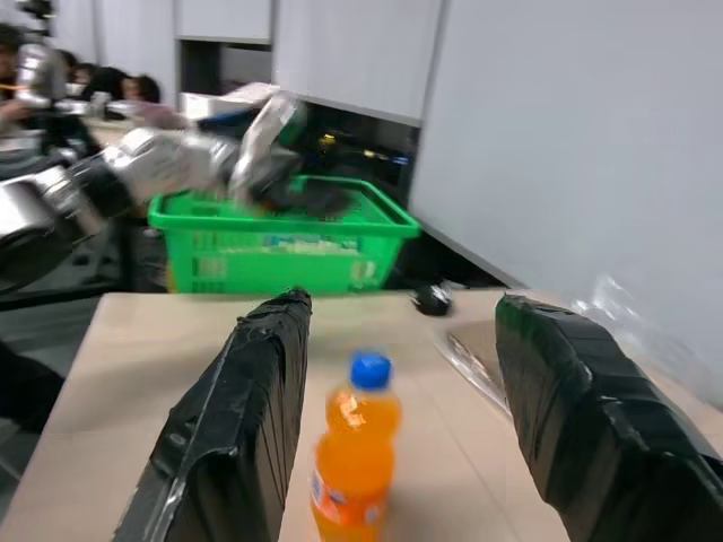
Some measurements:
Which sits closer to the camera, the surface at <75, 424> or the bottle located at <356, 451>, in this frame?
the bottle located at <356, 451>

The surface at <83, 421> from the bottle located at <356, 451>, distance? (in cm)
28.5cm

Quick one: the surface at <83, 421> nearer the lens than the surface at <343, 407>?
no

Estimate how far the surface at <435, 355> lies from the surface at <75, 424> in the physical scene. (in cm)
41.1cm

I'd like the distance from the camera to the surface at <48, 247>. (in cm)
35.5cm

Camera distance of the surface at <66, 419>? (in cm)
41.5cm

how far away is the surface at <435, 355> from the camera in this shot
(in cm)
59.1cm

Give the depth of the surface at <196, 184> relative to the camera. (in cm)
44.9cm

